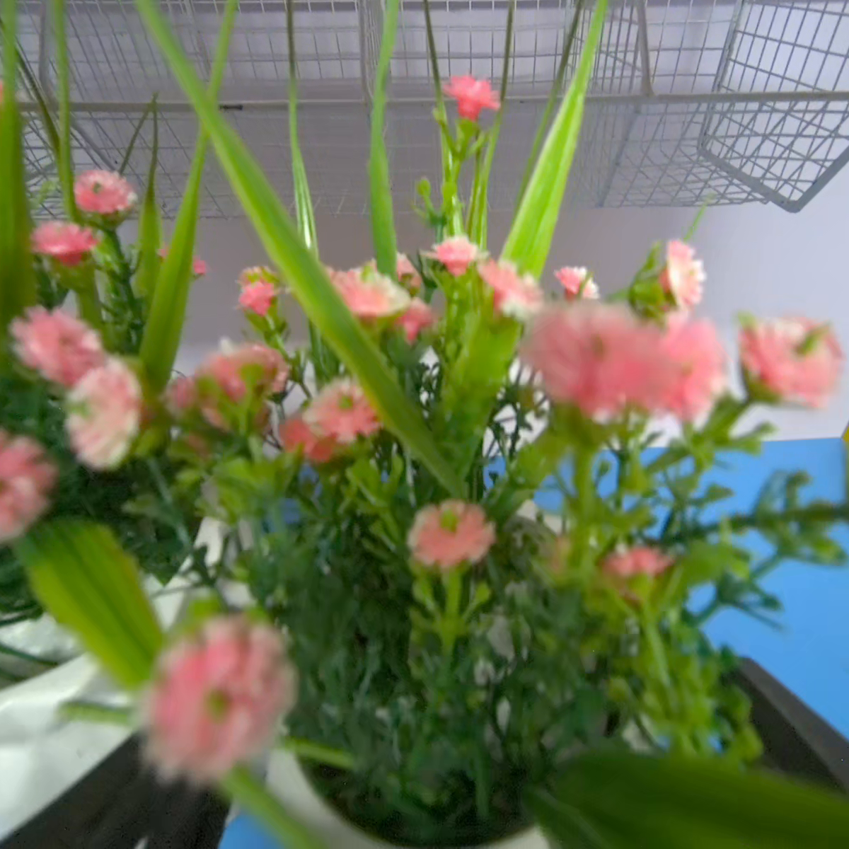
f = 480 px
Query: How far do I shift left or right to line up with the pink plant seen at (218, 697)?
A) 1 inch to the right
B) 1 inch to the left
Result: B
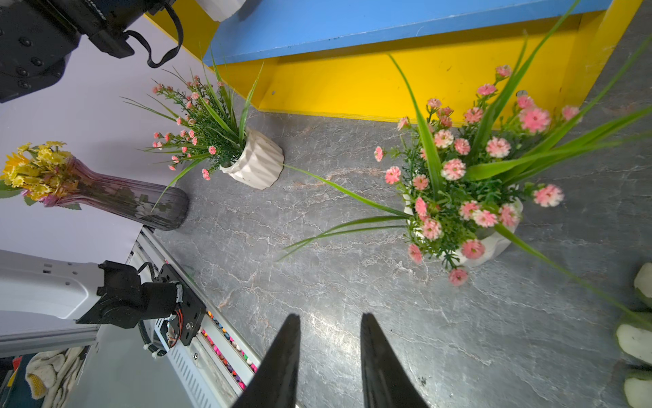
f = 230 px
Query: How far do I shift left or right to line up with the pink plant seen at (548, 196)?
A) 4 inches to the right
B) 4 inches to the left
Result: A
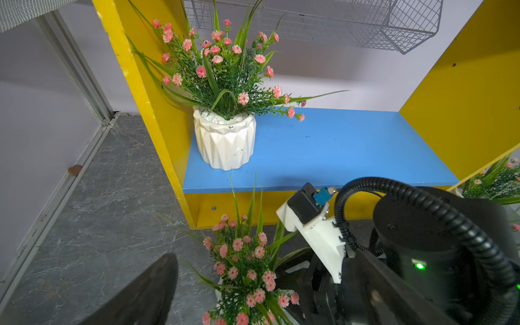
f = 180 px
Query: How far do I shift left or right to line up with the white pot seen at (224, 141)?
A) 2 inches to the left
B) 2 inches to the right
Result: A
